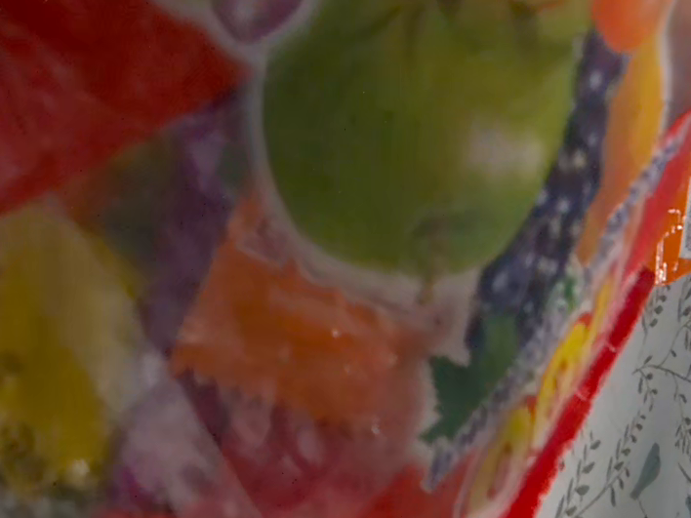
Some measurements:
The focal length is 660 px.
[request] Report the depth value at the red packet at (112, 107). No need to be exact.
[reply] 68 millimetres
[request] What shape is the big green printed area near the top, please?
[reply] Rounded, like a fruit
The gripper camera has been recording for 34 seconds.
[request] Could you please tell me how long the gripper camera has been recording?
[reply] It has been recording for 34 seconds.
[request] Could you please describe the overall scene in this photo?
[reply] This is a blurry close-up of what looks like colourful plastic packaging, with printed fruit-like shapes and patches of red, orange, yellow, green and purple. On the right, a red edge borders a pale surface decorated with leafy sprigs. A small piece of something bright orange is also visible at the right edge.
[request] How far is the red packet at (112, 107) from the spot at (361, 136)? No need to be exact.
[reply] 26 millimetres
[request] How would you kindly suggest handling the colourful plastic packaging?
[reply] Grip it gently and avoid puncturing or tearing the thin plastic.
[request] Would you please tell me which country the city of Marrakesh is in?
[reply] Morocco
